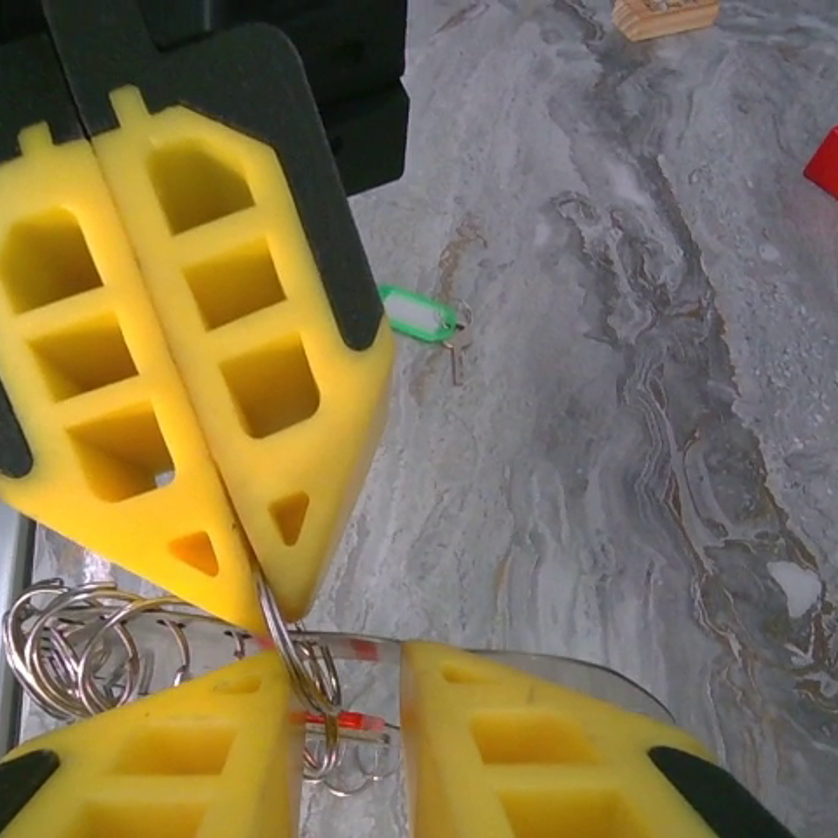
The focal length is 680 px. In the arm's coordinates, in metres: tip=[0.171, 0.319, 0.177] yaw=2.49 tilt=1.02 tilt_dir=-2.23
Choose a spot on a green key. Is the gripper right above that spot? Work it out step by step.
Green key: at (416, 316)
Going straight down, the gripper lands at: (349, 789)
Gap right in the image ≈ 0.034 m
Gap up in the image ≈ 0.197 m
Image right, in the arm's axes = (cos(yaw), sin(yaw)) = (cos(2.49), sin(2.49)) = (-0.795, 0.606)
Image up, in the arm's axes = (-sin(yaw), cos(yaw)) = (-0.606, -0.795)
Move = gap right × image right + gap up × image up = 0.034 × (-0.795, 0.606) + 0.197 × (-0.606, -0.795) = (-0.146, -0.136) m
Goal = tip + move = (0.171, 0.319) + (-0.146, -0.136) = (0.025, 0.183) m
Length of the move = √((-0.146)² + (-0.136)²) = 0.200 m
Lined up (within 0.02 m)? 0.200 ≥ 0.02, so no
